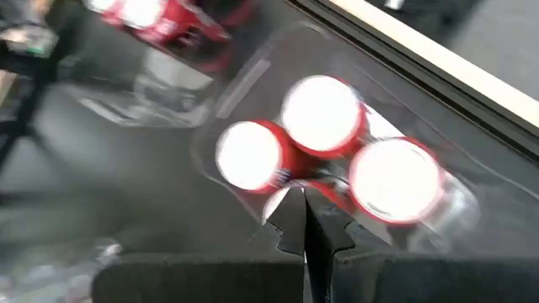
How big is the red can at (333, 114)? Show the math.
True size ≈ 6.1 cm
Opposite edges: (282, 121), (365, 111)
Apparent size = sqrt((365 - 282)^2 + (121 - 111)^2) = 84 px
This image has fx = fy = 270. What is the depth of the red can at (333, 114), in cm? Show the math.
Distance from the camera = focal length * true size / apparent size = 270 * 6.1 / 84 = 19.6 cm
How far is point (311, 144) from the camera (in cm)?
20.3
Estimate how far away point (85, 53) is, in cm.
51.4
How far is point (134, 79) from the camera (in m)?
0.461
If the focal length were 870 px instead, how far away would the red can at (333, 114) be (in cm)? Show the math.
Distance from the camera = focal length * true size / apparent size = 870 * 6.1 / 84 = 63.2 cm
